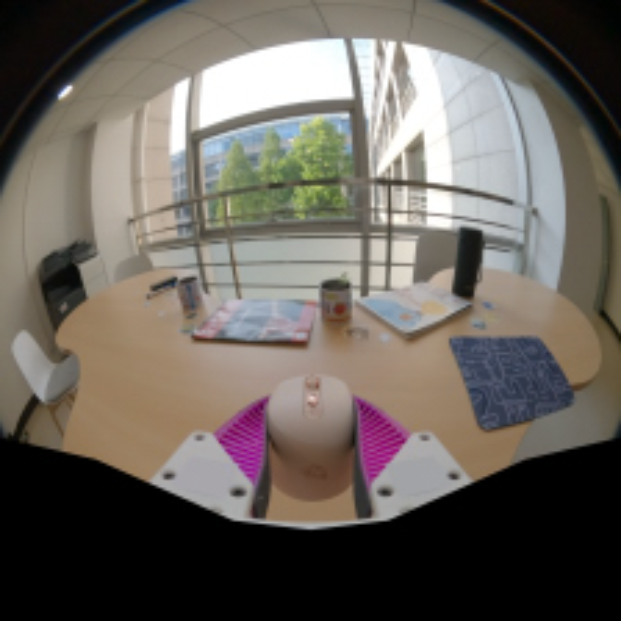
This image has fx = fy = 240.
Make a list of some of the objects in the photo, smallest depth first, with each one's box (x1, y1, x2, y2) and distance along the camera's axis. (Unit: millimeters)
1. metal can: [319, 280, 352, 322]; 524 mm
2. black cylindrical speaker: [452, 227, 485, 297]; 567 mm
3. white magazine: [358, 283, 471, 338]; 572 mm
4. red magazine: [191, 299, 316, 344]; 591 mm
5. metal can: [177, 277, 202, 316]; 659 mm
6. white chair: [413, 230, 457, 283]; 1298 mm
7. white chair: [114, 252, 152, 283]; 1473 mm

